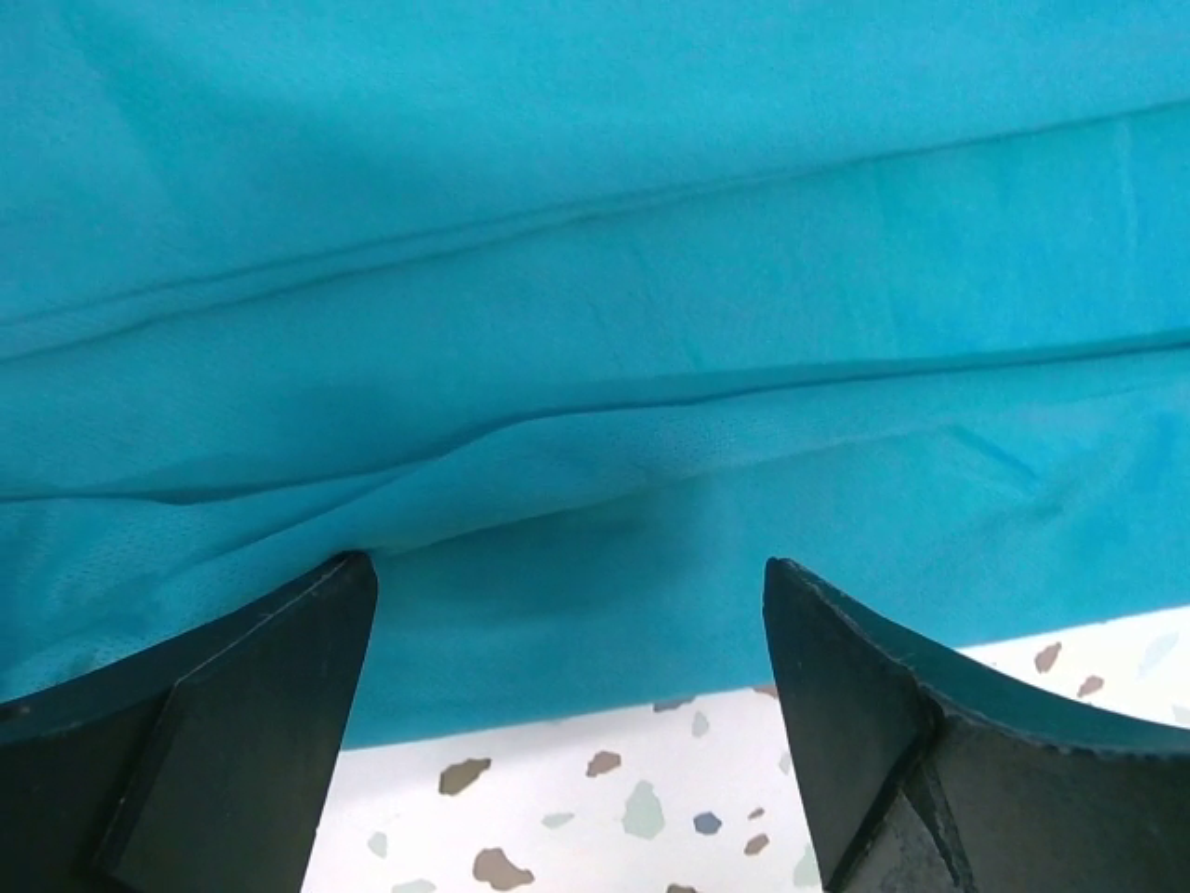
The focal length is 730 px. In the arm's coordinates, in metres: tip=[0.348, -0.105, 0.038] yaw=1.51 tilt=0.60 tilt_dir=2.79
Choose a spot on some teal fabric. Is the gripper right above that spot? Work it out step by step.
Teal fabric: at (571, 307)
Where the gripper would land: (550, 527)
Offset right in the picture ≈ 0.005 m
Offset up in the picture ≈ 0.050 m
Picture right, in the arm's axes = (cos(yaw), sin(yaw)) = (cos(1.51), sin(1.51)) = (0.061, 0.998)
Picture up, in the arm's axes = (-sin(yaw), cos(yaw)) = (-0.998, 0.061)
Move = offset right * picture right + offset up * picture up = 0.005 * (0.061, 0.998) + 0.050 * (-0.998, 0.061) = (-0.050, 0.008) m
Goal = tip + move = (0.348, -0.105) + (-0.050, 0.008) = (0.298, -0.097) m
Distance to move = sqrt((-0.050)^2 + 0.008^2) = 0.051 m
Lined up (within 0.02 m)? 0.051 >= 0.02, so no
